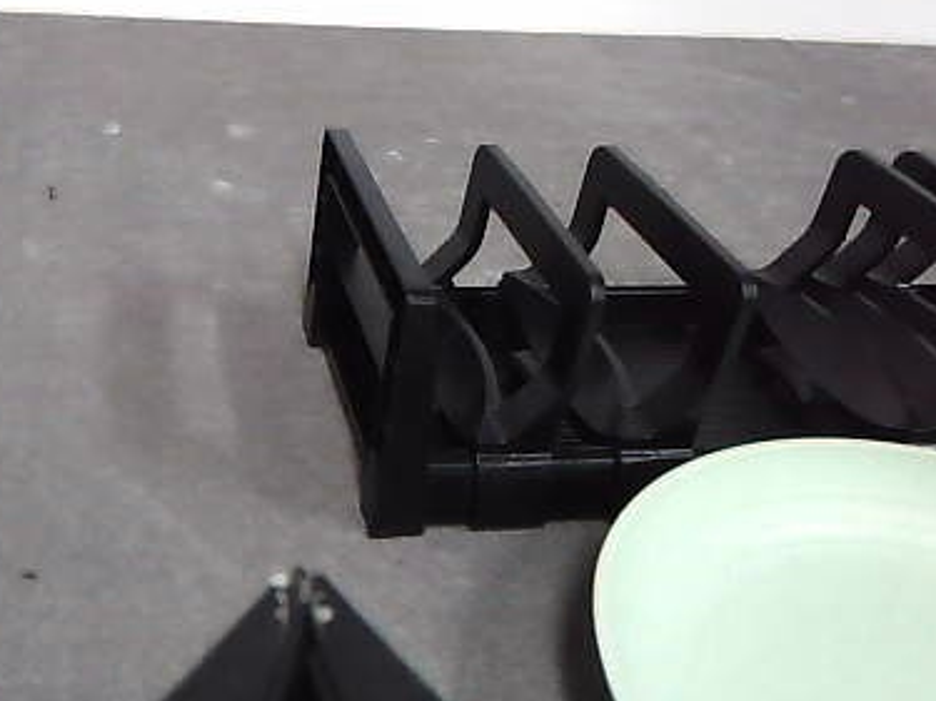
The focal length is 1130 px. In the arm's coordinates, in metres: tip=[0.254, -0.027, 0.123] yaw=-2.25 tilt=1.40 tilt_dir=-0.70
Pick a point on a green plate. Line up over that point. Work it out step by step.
Green plate: pixel (867, 657)
Where the gripper would land: below the picture
Gap right in the picture ≈ 0.161 m
Gap up in the picture ≈ 0.122 m
Picture right, in the arm's axes = (cos(yaw), sin(yaw)) = (cos(-2.25), sin(-2.25)) = (-0.628, -0.778)
Picture up, in the arm's axes = (-sin(yaw), cos(yaw)) = (0.778, -0.628)
Move = gap right × picture right + gap up × picture up = 0.161 × (-0.628, -0.778) + 0.122 × (0.778, -0.628) = (-0.006, -0.202) m
Goal = tip + move = (0.254, -0.027) + (-0.006, -0.202) = (0.248, -0.229) m
Length of the move = √((-0.006)² + (-0.202)²) = 0.202 m
Lined up already (within 0.02 m)? 0.202 ≥ 0.02, so no
